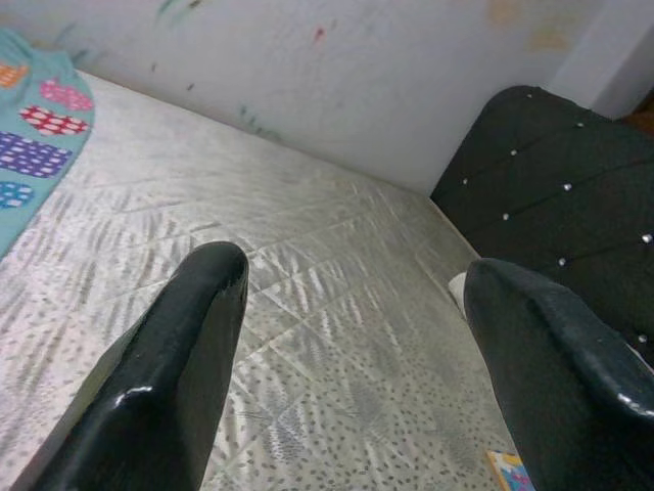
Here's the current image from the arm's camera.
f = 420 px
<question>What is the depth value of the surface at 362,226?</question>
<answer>116.7 cm</answer>
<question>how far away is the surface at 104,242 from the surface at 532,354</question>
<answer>69.0 cm</answer>
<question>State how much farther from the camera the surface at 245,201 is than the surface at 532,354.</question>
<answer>89.8 cm</answer>
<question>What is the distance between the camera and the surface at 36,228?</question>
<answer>60.4 cm</answer>
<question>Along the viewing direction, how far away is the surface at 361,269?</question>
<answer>96.1 cm</answer>
